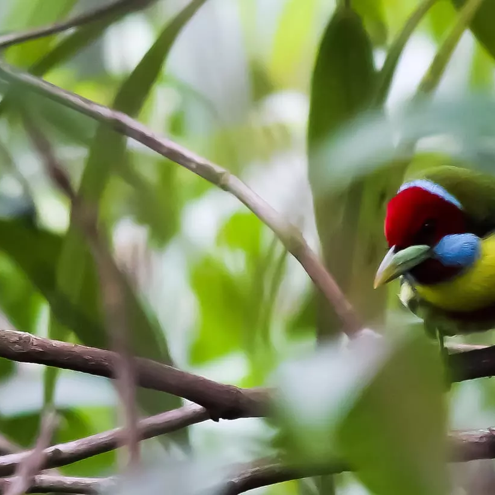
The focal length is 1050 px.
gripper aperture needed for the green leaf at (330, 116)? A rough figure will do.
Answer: 1 in
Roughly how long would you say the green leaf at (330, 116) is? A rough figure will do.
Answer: 5 in
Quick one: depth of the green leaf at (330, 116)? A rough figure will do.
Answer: 15 in
